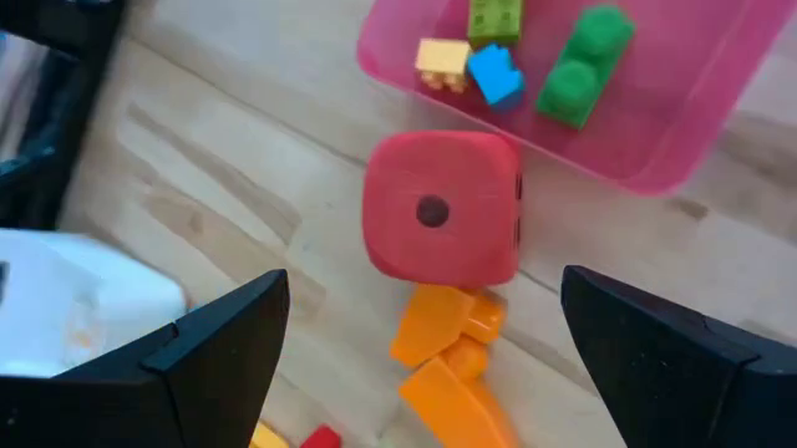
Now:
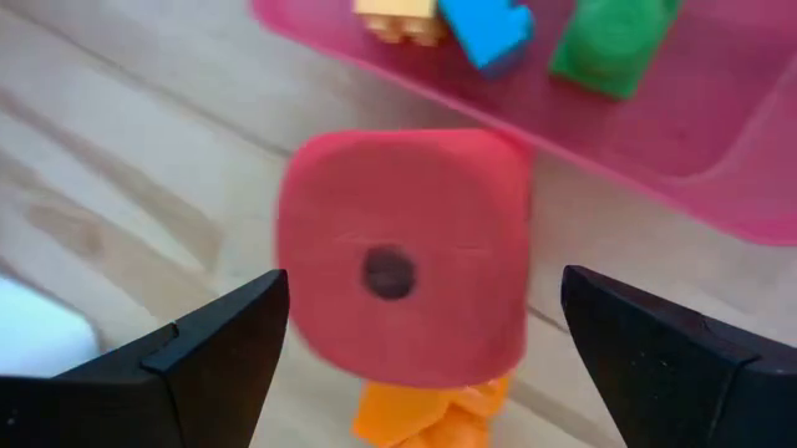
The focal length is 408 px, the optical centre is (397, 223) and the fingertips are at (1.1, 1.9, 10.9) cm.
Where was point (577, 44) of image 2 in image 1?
[549, 93]
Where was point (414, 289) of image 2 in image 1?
[447, 220]
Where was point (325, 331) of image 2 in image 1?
[392, 248]
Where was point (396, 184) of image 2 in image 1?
[440, 160]
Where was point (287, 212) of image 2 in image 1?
[372, 176]
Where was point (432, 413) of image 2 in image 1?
[450, 334]
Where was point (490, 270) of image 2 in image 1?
[493, 208]
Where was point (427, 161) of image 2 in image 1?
[460, 146]
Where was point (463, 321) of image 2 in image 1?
[476, 239]
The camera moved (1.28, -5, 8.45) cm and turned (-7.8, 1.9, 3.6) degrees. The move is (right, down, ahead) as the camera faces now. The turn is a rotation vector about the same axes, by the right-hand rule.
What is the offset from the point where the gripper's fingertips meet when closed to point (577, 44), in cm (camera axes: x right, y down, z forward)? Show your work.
In image 1: (549, 93)
Lens distortion: small
Corrected for the turn = (549, 93) rotated by (7.8, -1.9, -3.6) degrees = (531, 21)
Parallax in x = 531 - 577 = -46 px
Pixels from centre = 531 - 397 = 134 px
Depth = (focal length * move right - pixels from centre * move ahead) / parallax = (408 * 1.28 - 134 * 8.45) / (-46) = (522.24 - 1132.3) / (-46) = -610.06 / (-46) = 13.3 cm
Right of the camera = (x - centre x) * depth / focal length = (577 - 397) * 13.3 / 408 = 5.9 cm
Down from the camera = (y - centre y) * depth / focal length = (44 - 223) * 13.3 / 408 = -5.8 cm
Offset = (right, down, depth) - fingertips = (5.9, -5.8, 13.3) - (1.1, 1.9, 10.9) = (4.8, -7.7, 2.4) cm
Between the fingers? no
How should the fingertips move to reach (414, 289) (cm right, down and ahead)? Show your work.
In image 1: (447, 220)
Lens distortion: small
Corrected for the turn = (447, 220) rotated by (7.8, -1.9, -3.6) degrees = (432, 161)
Parallax in y = 161 - 289 = -128 px
Pixels from centre = 161 - 223 = -62 px
Depth = (focal length * move down - pixels from centre * move ahead) / parallax = (408 * (-5) - (-62) * 8.45) / (-128) = (-2040 - (-523.9)) / (-128) = -1516.1 / (-128) = 11.8 cm
Right of the camera = (x - centre x) * depth / focal length = (414 - 397) * 11.8 / 408 = 0.5 cm
Down from the camera = (y - centre y) * depth / focal length = (289 - 223) * 11.8 / 408 = 1.9 cm
Offset = (right, down, depth) - fingertips = (0.5, 1.9, 11.8) - (1.1, 1.9, 10.9) = (-0.6, 0.0, 0.9) cm
Between the fingers? maybe
